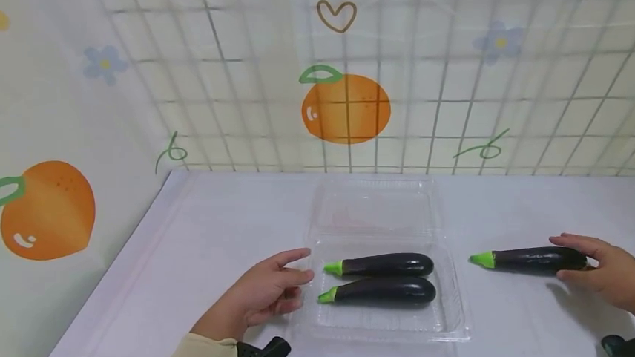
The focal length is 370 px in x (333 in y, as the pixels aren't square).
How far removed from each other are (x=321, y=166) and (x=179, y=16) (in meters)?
0.381

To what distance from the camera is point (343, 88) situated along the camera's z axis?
61.0 centimetres

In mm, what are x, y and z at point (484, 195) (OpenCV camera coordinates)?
(307, 35, 656)

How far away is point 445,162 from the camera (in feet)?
2.319

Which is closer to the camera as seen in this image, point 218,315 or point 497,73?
point 218,315

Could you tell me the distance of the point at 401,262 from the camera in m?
0.547

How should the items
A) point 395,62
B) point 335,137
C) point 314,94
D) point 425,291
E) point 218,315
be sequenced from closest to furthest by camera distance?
point 218,315, point 425,291, point 395,62, point 314,94, point 335,137

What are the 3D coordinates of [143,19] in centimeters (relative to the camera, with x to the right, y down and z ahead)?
(-26.5, -26.9, 58.3)

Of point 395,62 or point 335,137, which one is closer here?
point 395,62

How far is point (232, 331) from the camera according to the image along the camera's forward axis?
0.433 m

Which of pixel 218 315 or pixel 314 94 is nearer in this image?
pixel 218 315

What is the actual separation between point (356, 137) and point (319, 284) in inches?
12.03

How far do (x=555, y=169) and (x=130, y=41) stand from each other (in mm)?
795

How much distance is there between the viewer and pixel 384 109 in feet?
2.089

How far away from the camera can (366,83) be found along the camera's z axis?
0.597 m

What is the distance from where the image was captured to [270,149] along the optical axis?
74.8cm

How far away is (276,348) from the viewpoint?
1.365 feet

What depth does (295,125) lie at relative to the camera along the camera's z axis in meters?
0.688

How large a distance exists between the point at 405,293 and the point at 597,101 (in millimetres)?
460

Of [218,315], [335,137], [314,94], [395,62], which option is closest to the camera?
[218,315]

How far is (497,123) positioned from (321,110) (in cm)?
30.8

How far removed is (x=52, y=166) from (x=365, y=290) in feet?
1.579

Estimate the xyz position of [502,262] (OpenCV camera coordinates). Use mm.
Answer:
(282, 140, 540)
